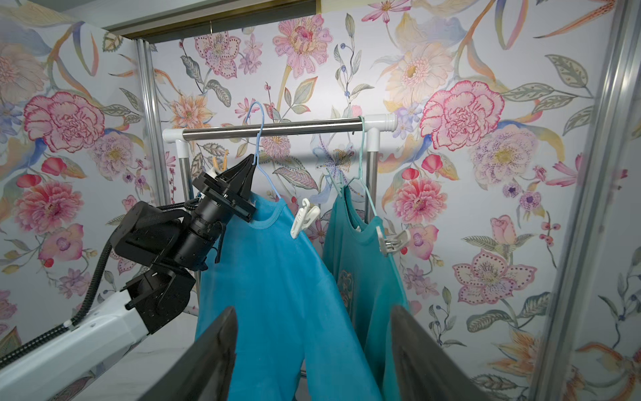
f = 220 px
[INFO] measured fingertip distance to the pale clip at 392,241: 19.1 cm
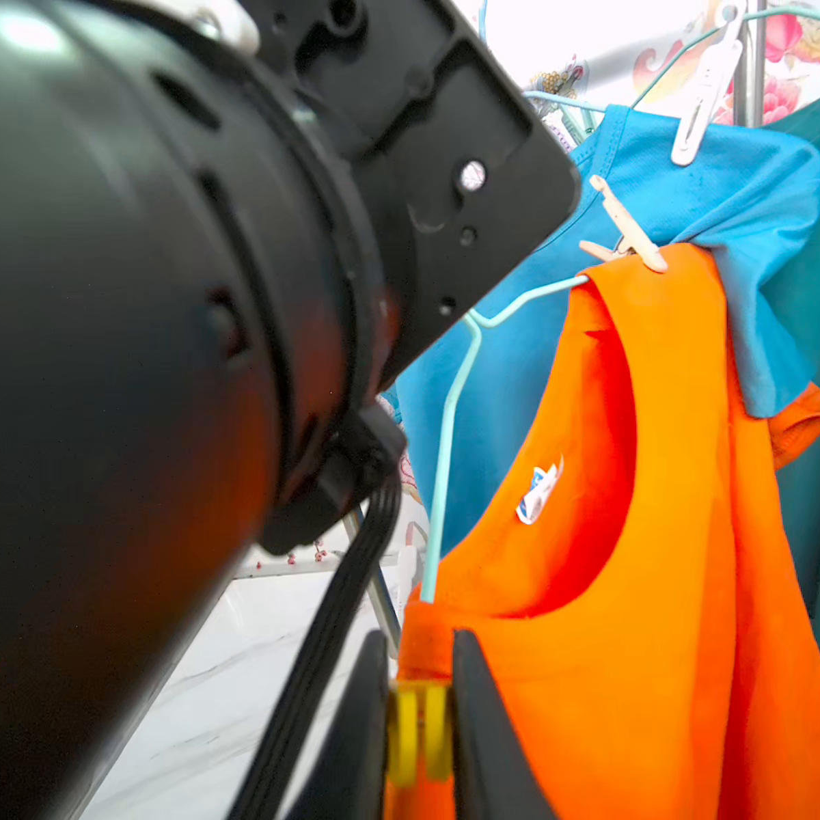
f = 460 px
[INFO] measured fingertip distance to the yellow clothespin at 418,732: 1.3 cm
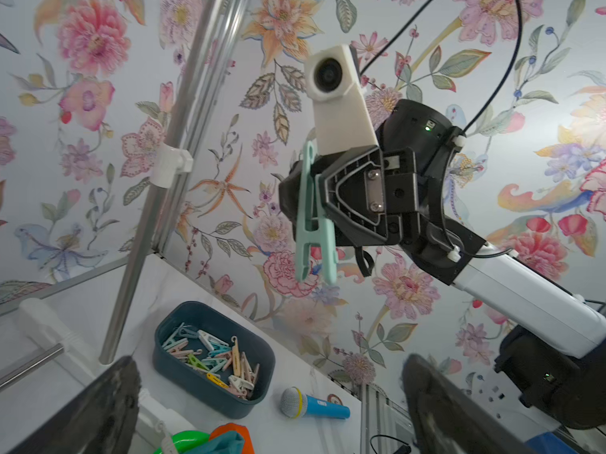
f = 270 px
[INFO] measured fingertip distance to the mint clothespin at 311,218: 7.8 cm
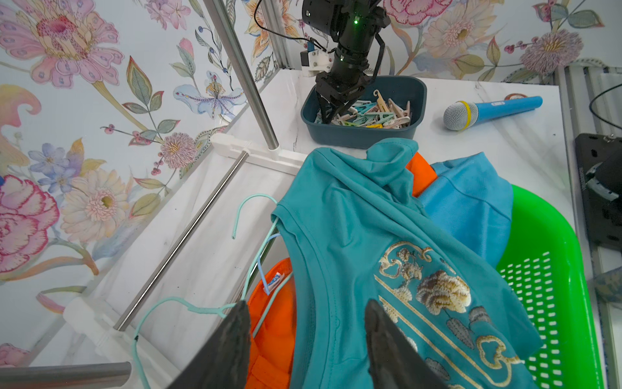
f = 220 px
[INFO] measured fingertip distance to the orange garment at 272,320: 14.8 cm
